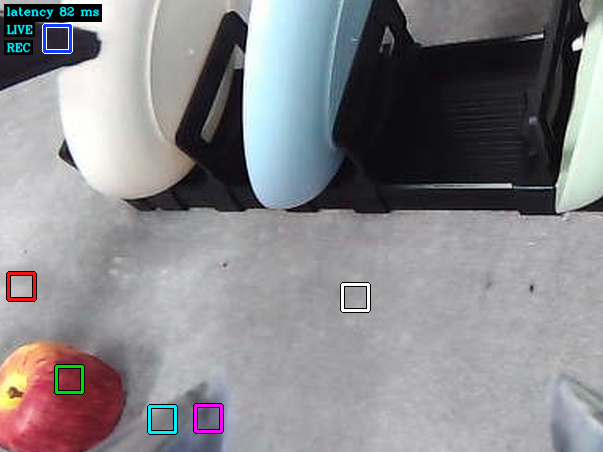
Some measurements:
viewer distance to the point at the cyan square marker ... 11.1 cm.
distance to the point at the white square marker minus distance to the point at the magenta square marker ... 29.7 cm.
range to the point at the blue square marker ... 34.7 cm.
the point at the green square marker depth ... 43.6 cm.
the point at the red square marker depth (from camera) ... 59.2 cm.
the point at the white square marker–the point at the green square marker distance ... 17.5 cm.
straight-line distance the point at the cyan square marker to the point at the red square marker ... 52.1 cm.
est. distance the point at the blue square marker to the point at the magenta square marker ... 27.5 cm.
